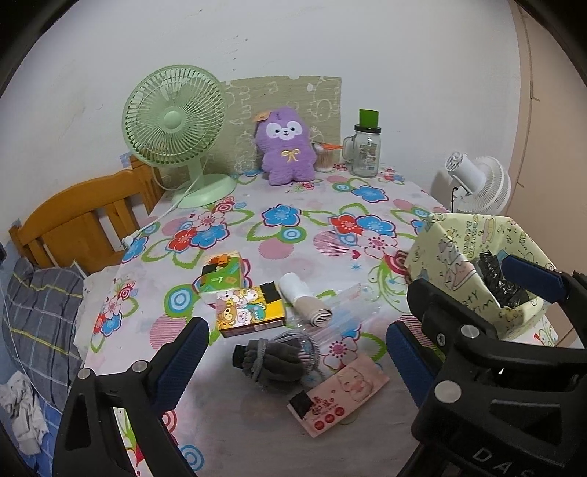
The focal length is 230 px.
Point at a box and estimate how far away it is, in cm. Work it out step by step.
Location: (255, 308)
Edge pixels: (216, 316), (283, 303)
Apparent size = sqrt((283 - 216)^2 + (316 - 303)^2) = 68 px
Physical size: about 7.3 cm
Depth = focal length * physical size / apparent size = 230 * 7.3 / 68 = 24.7 cm
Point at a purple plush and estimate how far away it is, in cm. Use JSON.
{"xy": [282, 136], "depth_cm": 49.2}
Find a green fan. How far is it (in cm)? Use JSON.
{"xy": [174, 113], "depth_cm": 29.9}
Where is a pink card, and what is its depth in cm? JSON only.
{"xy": [333, 400], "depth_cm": 16.7}
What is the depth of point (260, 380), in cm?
17.0
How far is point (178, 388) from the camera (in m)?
0.071
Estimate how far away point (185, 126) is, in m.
0.327
